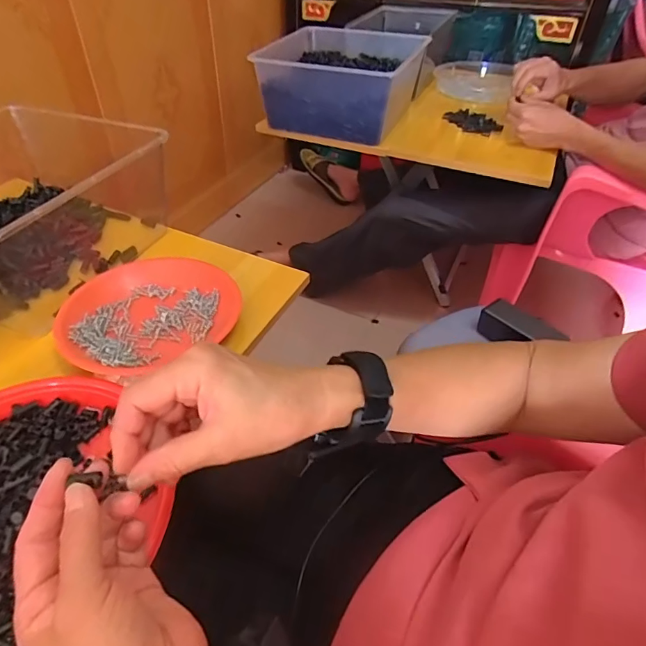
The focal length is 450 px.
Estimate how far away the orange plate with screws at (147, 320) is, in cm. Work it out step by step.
Edges: (58, 353), (234, 281)
Actual size: about 21.9 cm
Size in the image = sqrt((234 - 58)^2 + (353 - 281)^2) = 190 px
Depth = focal length * actual size / size in the image = 450 * 21.9 / 190 = 51.9 cm
